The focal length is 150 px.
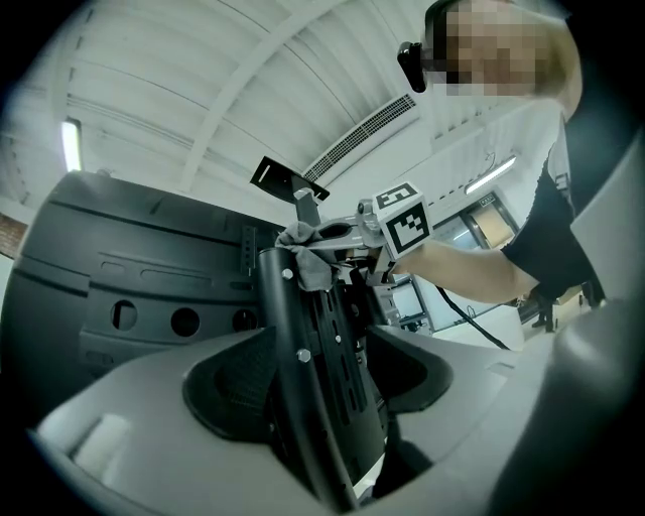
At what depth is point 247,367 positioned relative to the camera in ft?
0.199

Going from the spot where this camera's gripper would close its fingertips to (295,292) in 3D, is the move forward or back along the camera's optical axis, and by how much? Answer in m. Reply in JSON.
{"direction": "forward", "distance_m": 0.067}

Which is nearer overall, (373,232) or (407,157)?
(373,232)

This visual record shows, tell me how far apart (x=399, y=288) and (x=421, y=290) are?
50.6 centimetres

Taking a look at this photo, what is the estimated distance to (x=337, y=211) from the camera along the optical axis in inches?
73.10

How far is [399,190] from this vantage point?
18.9cm

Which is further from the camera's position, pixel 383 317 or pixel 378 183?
pixel 378 183

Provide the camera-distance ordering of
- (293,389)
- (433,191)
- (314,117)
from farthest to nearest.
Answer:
(433,191), (314,117), (293,389)

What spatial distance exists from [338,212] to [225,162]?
1381mm

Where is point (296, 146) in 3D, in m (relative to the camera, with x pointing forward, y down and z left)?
(1.286, -1.051, 0.240)

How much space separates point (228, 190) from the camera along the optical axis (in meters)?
1.506

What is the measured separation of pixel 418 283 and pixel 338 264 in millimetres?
3640

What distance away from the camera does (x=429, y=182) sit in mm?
2148

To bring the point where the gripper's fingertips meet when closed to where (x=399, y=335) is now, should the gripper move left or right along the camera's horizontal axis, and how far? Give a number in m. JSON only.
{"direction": "right", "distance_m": 0.031}

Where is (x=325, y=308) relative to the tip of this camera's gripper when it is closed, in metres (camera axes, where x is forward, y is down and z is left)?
(0.147, 0.041, 0.002)

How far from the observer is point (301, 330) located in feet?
0.512

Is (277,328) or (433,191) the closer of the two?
(277,328)

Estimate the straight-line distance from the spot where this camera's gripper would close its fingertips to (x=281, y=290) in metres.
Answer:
0.079

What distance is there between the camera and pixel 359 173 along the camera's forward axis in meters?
1.402

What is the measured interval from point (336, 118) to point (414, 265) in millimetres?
1533

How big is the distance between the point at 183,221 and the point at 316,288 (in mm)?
294

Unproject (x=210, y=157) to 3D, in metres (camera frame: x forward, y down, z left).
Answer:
(1.112, -0.927, 1.060)

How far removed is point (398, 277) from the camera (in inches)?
132.30

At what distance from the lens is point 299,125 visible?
1103 millimetres

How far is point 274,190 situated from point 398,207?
432 mm

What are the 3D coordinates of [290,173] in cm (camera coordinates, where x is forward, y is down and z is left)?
(42.5, -24.6, 9.3)

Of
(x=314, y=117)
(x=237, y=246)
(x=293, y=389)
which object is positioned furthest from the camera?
(x=314, y=117)
